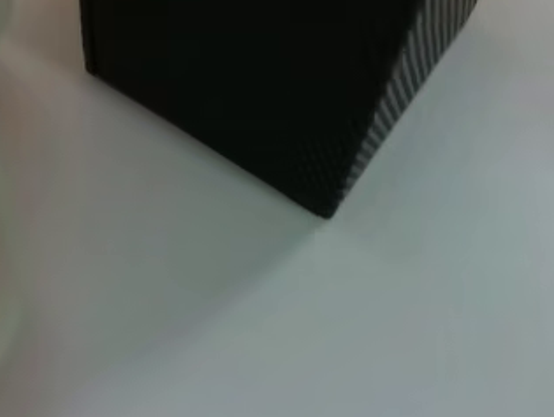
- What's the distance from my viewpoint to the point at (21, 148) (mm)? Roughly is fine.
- 257 mm.
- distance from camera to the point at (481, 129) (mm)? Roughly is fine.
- 276 mm.
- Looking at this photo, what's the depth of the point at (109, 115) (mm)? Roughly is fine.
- 264 mm.
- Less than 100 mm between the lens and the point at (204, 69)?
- No.
